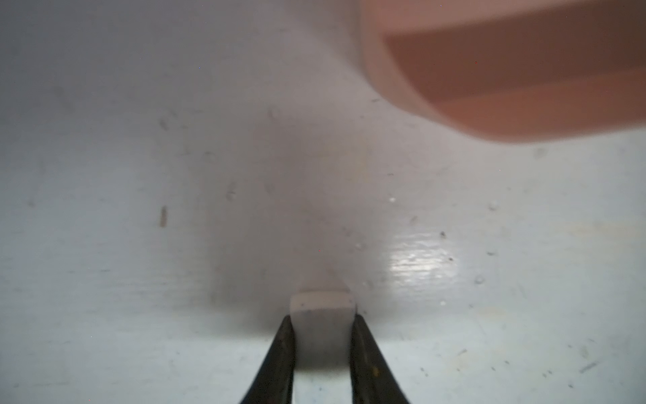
- lens-to-white eraser @ (321, 307) distance: 9 centimeters
- depth reading for point (531, 271): 9 centimeters
- distance camera to point (97, 145): 8 centimeters
